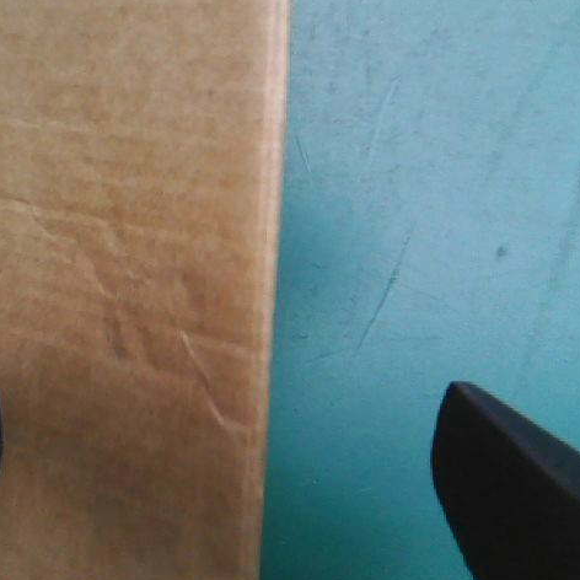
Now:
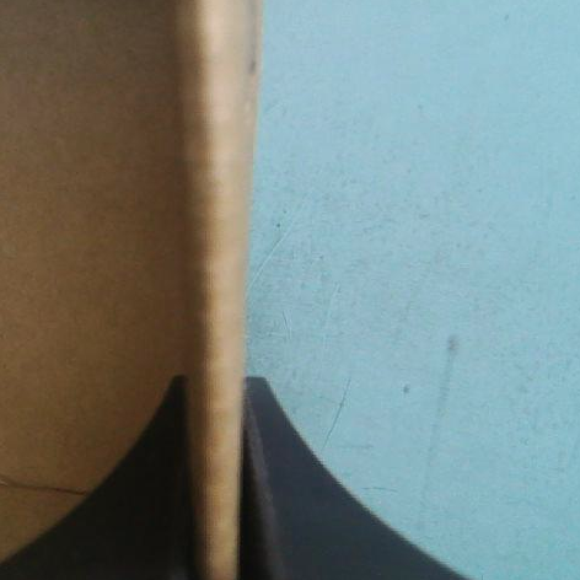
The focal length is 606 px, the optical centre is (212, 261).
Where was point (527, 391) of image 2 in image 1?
out of view
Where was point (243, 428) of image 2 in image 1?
on the gripper
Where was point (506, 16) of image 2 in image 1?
out of view
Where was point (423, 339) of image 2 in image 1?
[540, 167]
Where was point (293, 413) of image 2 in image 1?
[313, 297]
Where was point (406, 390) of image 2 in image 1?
[500, 251]
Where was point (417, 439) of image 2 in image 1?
[510, 324]
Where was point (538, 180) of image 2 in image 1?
out of view
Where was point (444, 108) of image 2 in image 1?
out of view
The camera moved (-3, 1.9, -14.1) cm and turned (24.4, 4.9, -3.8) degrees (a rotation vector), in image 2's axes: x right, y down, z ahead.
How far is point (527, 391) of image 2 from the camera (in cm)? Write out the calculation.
Same point in image 1: out of view, so can't triangulate
Depth ≈ 34.2 cm
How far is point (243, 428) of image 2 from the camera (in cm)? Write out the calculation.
Same point in image 1: it moves with the camera, so can't triangulate
Depth ≈ 9.8 cm
